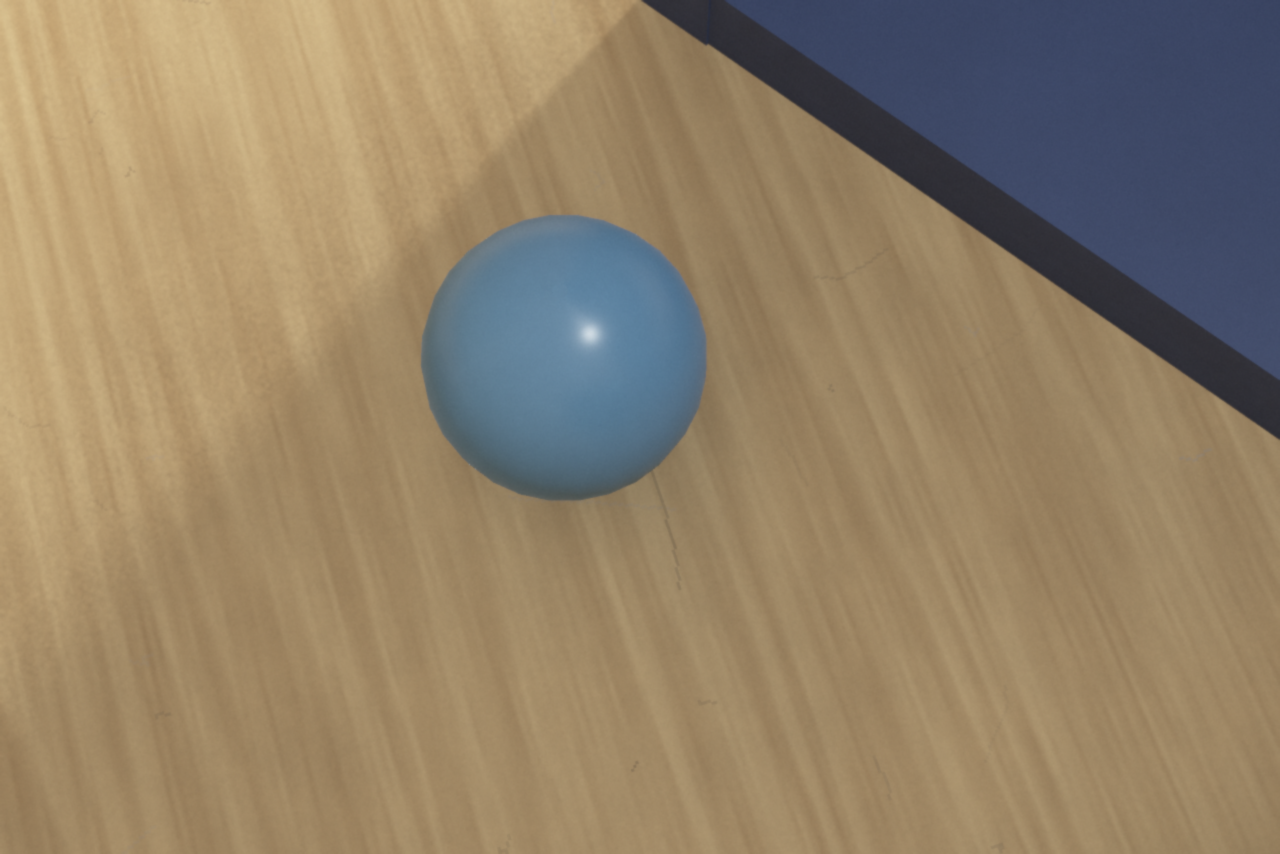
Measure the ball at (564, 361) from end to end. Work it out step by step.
Actual size ≈ 4.2 cm
Edges: (564, 215), (564, 500)
Size in the image = 500 - 215 = 285 px
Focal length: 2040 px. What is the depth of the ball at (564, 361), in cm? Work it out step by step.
Depth = focal length · actual size / size in the image = 2040 · 4.2 / 285 = 30.1 cm
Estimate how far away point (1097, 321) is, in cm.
33.3
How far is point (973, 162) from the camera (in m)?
0.328
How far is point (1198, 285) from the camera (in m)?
0.319
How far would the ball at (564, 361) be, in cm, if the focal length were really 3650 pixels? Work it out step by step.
Depth = focal length · actual size / size in the image = 3650 · 4.2 / 285 = 53.8 cm
